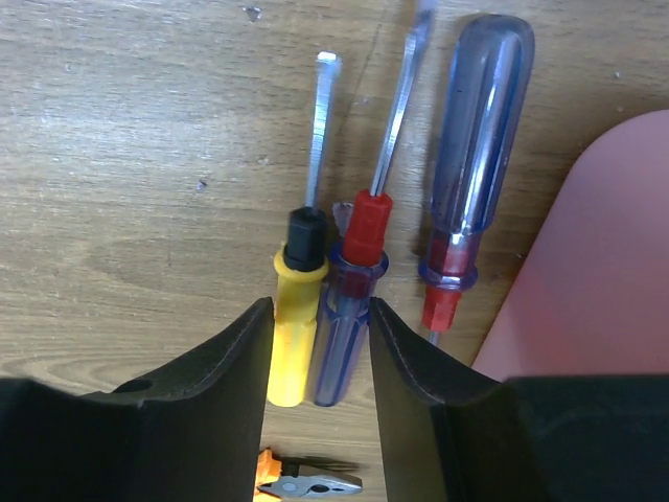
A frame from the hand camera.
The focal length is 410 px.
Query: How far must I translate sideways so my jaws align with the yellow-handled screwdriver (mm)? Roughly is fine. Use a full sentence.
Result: Compared with the fingertips, the yellow-handled screwdriver sits off to the side by 6 millimeters to the left.
